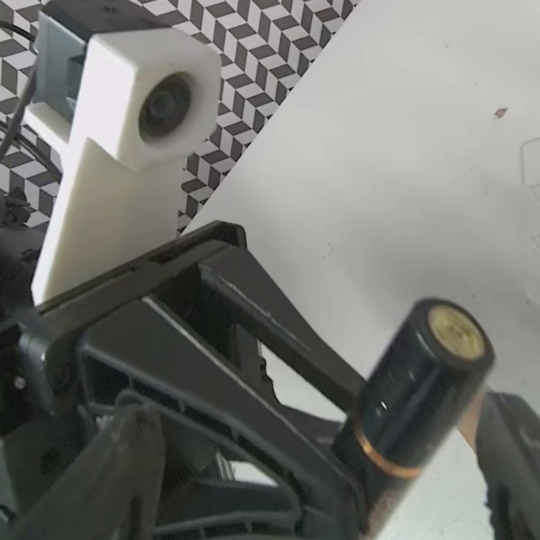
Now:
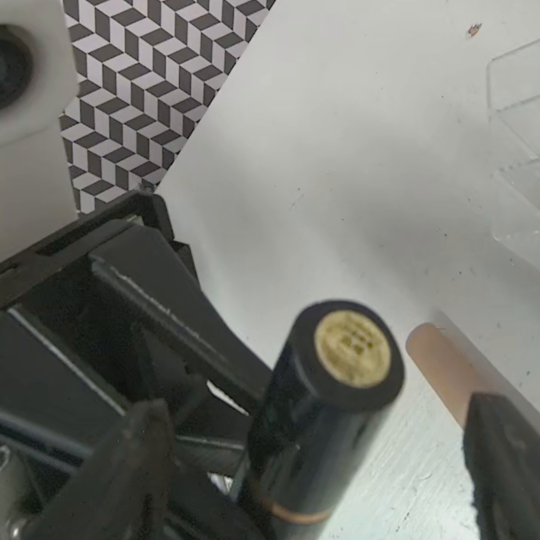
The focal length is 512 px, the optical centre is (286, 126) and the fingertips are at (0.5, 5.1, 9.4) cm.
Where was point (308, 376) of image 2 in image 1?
[428, 344]
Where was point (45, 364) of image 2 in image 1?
[177, 342]
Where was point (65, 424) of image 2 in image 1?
[197, 389]
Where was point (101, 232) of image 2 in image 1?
[203, 248]
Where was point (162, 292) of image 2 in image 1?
[261, 300]
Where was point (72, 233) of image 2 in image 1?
[174, 248]
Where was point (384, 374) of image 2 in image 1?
[481, 353]
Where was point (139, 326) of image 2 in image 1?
[237, 327]
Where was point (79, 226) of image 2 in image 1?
[179, 243]
